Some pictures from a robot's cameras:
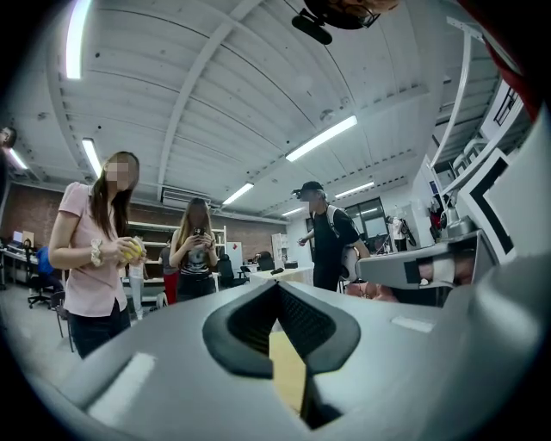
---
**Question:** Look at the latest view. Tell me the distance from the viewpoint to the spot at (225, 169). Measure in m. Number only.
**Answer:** 2.51

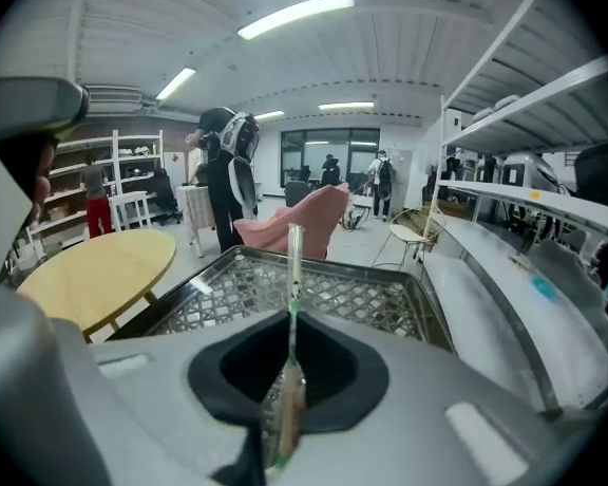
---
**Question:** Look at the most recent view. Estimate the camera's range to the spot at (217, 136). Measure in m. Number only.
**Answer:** 1.05

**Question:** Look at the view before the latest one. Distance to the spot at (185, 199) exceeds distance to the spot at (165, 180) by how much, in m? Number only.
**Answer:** 0.48

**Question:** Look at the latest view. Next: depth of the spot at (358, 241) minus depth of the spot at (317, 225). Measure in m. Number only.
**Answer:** 1.46

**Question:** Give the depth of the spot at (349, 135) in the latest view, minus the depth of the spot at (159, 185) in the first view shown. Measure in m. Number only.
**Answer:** 1.82

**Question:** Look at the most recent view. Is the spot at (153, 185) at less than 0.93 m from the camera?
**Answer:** No.

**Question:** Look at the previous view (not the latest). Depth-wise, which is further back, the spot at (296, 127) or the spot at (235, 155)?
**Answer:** spot at (235, 155)

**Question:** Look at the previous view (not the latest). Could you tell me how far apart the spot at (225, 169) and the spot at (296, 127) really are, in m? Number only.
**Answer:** 1.62

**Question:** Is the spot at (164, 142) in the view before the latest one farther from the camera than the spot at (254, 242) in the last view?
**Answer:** Yes.

